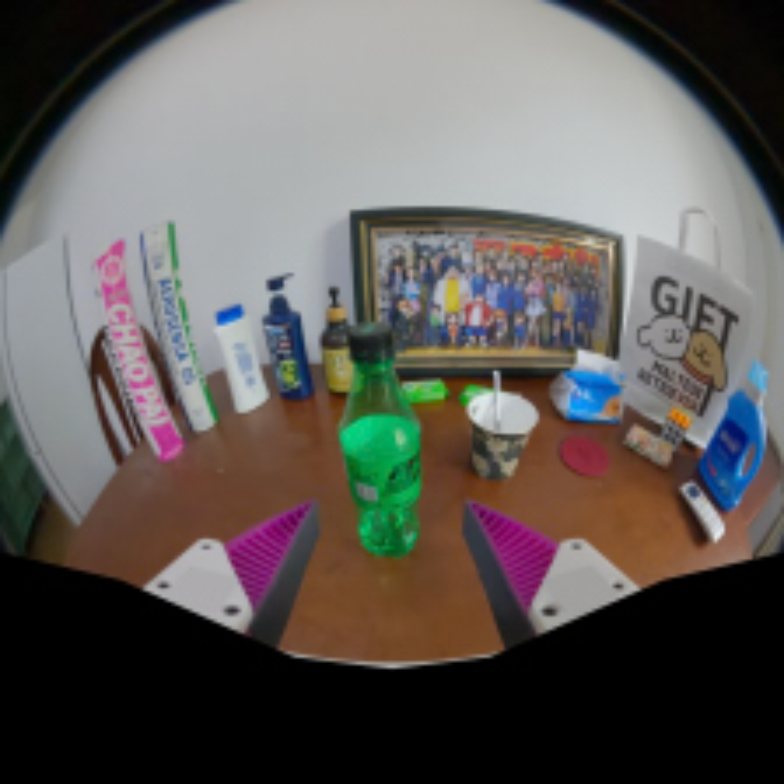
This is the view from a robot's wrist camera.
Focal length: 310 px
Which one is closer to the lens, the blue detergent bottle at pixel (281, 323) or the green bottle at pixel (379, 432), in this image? The green bottle
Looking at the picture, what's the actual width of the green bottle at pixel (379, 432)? 2.3 in
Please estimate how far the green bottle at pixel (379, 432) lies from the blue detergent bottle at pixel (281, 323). 15.2 in
